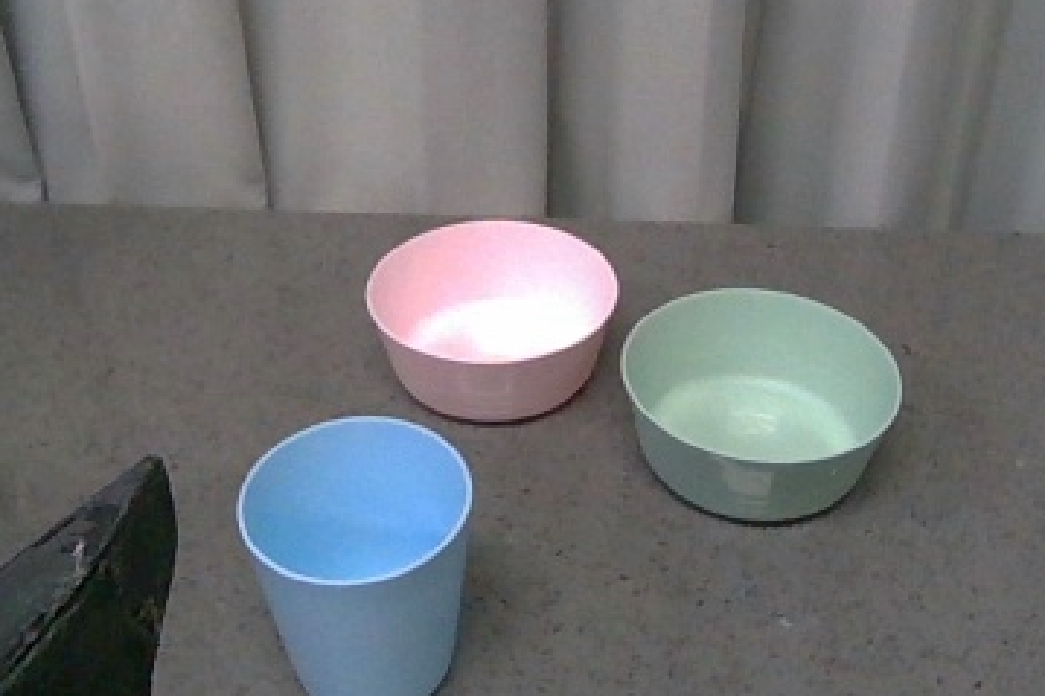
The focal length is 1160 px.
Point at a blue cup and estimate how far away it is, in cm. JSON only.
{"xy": [359, 505], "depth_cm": 42.7}
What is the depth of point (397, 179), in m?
0.706
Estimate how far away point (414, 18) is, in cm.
64.5
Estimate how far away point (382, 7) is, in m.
0.644
